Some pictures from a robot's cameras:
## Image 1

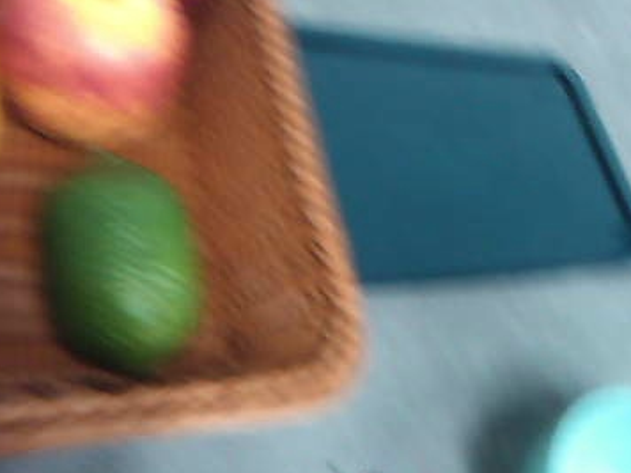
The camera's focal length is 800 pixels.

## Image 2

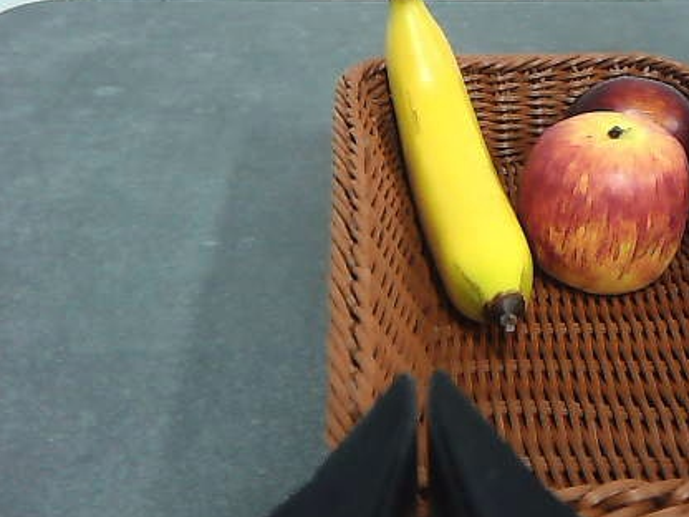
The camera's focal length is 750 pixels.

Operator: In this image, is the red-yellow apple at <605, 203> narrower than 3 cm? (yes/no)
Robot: no
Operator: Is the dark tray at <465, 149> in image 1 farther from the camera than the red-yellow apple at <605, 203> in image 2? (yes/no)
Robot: yes
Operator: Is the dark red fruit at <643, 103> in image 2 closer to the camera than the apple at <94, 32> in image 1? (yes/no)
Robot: no
